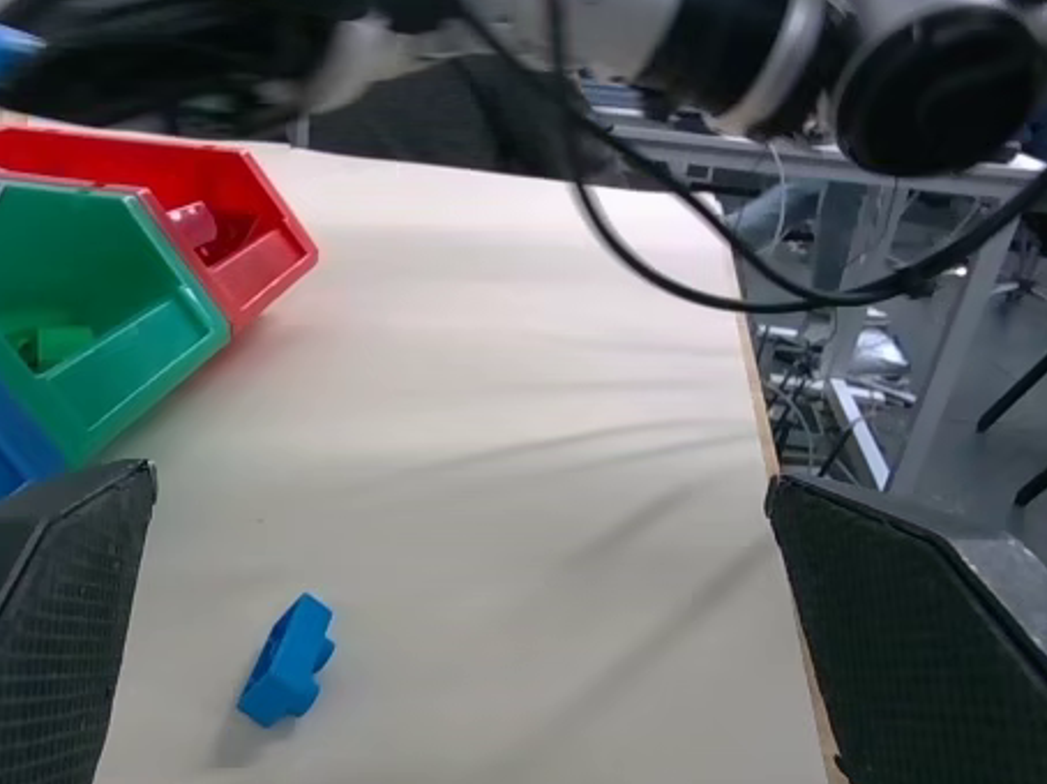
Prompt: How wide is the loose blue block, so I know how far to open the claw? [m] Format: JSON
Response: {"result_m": 0.015}

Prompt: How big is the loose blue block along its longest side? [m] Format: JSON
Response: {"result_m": 0.036}

